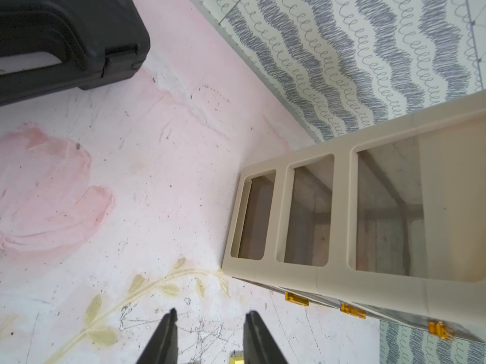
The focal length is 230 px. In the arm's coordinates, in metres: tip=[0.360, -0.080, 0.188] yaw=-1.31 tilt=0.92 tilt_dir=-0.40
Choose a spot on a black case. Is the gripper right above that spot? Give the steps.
Black case: at (95, 34)
Going straight down, the gripper lands at: (102, 281)
Error right in the picture ~ -0.041 m
Error up in the picture ~ 0.193 m
Picture right, in the arm's axes = (cos(yaw), sin(yaw)) = (cos(-1.31), sin(-1.31)) = (0.258, -0.966)
Picture up, in the arm's axes = (-sin(yaw), cos(yaw)) = (0.966, 0.258)
Move = error right * picture right + error up * picture up = -0.041 * (0.258, -0.966) + 0.193 * (0.966, 0.258) = (0.176, 0.089) m
Target = tip + move = (0.360, -0.080) + (0.176, 0.089) = (0.536, 0.009) m
Distance to move = sqrt(0.176**2 + 0.089**2) = 0.197 m
Lined up (within 0.02 m)? 0.197 >= 0.02, so no
